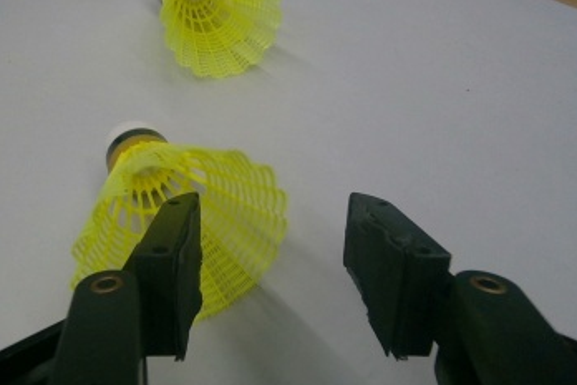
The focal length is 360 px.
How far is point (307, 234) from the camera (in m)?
0.15
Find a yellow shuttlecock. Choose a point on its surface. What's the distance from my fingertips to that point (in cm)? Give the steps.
Where the fingertips would meet: at (271, 218), depth ~ 11.2 cm
Yellow shuttlecock: at (221, 29), depth ~ 21.7 cm
Ahead = object depth - fingertip depth = 21.7 - 11.2 = 10.5 cm
Right of the fingertips ~ -2.2 cm
Down from the fingertips ~ -10.8 cm
Distance = sqrt(ahead**2 + right**2 + down**2) = sqrt(10.5**2 + (-2.2)**2 + (-10.8)**2) = 15.2 cm
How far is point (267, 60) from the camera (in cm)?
21.7
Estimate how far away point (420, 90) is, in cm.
20.8
